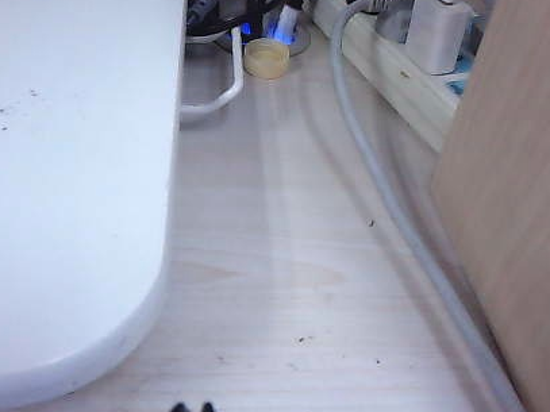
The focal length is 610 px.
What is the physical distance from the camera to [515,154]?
247mm

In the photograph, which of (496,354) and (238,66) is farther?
(238,66)

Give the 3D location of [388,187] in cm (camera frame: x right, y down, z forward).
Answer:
(6.0, -1.0, 32.8)

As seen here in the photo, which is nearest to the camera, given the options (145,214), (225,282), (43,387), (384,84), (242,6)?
(43,387)

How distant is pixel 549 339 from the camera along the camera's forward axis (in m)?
0.228

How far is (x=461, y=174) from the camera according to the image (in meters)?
0.295

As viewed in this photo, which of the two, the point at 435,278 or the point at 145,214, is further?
the point at 435,278

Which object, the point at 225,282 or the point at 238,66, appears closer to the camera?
the point at 225,282

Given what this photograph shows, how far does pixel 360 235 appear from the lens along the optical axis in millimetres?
315

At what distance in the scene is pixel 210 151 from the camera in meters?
0.354

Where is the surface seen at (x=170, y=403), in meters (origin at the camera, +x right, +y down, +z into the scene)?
(-0.039, 0.074, 0.235)

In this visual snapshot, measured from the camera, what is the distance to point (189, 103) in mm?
381

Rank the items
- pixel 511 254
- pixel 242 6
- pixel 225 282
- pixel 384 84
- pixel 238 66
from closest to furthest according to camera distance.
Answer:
pixel 511 254 < pixel 225 282 < pixel 238 66 < pixel 384 84 < pixel 242 6

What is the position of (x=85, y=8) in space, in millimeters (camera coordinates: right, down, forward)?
(-108, -113, 344)

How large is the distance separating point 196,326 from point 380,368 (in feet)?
0.257

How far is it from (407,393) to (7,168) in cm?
18.1

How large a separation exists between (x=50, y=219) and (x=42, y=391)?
0.208ft

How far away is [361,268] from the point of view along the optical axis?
29.9 centimetres

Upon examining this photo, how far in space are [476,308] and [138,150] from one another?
0.542 feet

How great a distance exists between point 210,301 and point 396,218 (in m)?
0.106

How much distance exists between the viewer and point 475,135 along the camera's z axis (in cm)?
28.1

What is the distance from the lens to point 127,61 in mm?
305

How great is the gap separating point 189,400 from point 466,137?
0.170m
